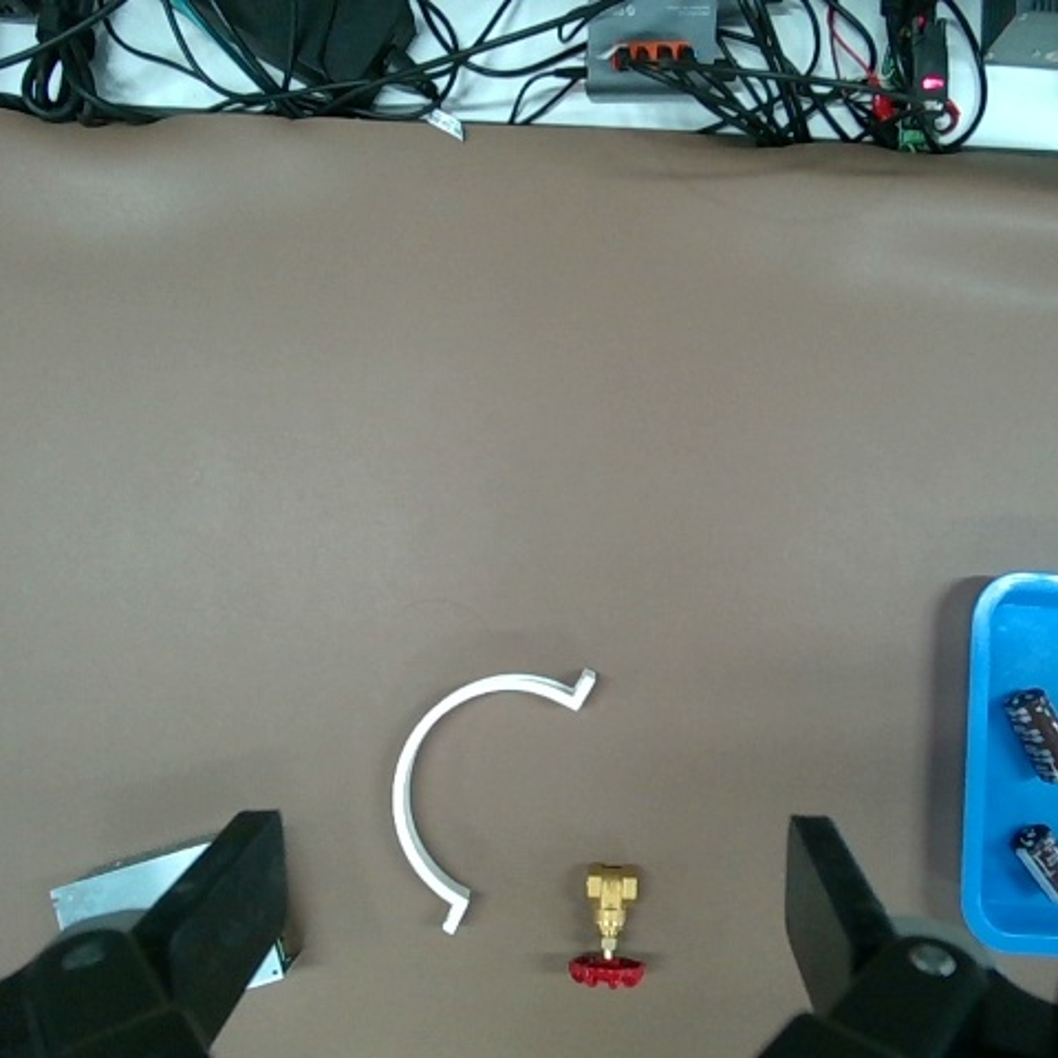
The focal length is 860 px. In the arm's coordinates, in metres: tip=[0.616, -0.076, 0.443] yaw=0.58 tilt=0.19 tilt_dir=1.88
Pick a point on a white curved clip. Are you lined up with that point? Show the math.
White curved clip: at (530, 684)
Where the gripper would land: (544, 690)
Gap right in the picture ≈ -0.009 m
Gap up in the picture ≈ 0.004 m
Picture right, in the arm's axes = (cos(yaw), sin(yaw)) = (cos(0.58), sin(0.58)) = (0.836, 0.548)
Picture up, in the arm's axes = (-sin(yaw), cos(yaw)) = (-0.548, 0.836)
Move = gap right · picture right + gap up · picture up = -0.009 · (0.836, 0.548) + 0.004 · (-0.548, 0.836) = (-0.010, -0.002) m
Goal = tip + move = (0.616, -0.076) + (-0.010, -0.002) = (0.606, -0.078) m
Length of the move = √((-0.010)² + (-0.002)²) = 0.010 m
Lined up (within 0.02 m)? 0.010 < 0.02, so yes
